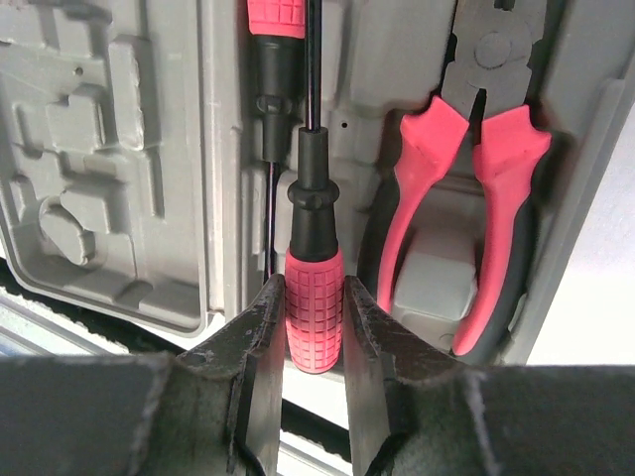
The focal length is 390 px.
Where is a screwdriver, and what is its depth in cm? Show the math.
Location: (314, 265)
Opposite edges: (290, 186), (336, 186)
Size in pixels = 336 - 290 = 46 px
Physical size ~ 1.5 cm
Distance from the camera = focal length * physical size / size in pixels = 390 * 1.5 / 46 = 12.7 cm
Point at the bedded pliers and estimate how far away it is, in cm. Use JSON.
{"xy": [497, 37], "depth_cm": 10.6}
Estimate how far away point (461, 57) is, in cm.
11.1
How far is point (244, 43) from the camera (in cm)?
13.0
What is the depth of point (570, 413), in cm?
3.2
